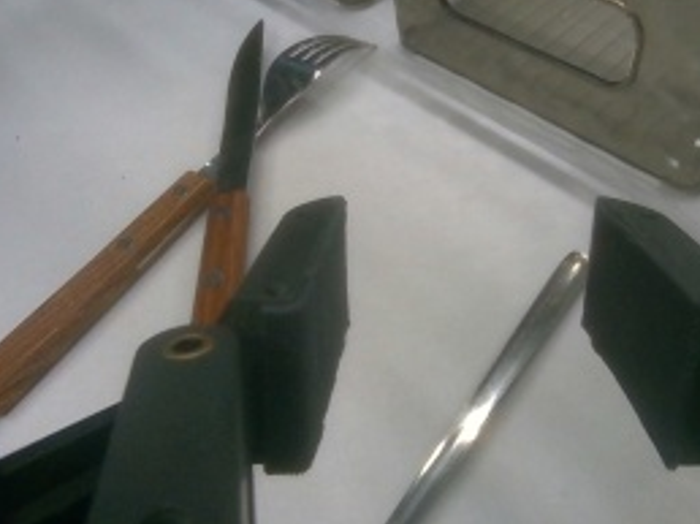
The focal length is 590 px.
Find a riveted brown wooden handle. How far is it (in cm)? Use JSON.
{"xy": [17, 362], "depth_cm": 17.5}
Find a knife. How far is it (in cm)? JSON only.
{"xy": [229, 207], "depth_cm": 20.4}
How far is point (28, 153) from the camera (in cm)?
25.0
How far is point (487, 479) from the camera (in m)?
0.154
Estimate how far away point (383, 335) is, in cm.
18.2
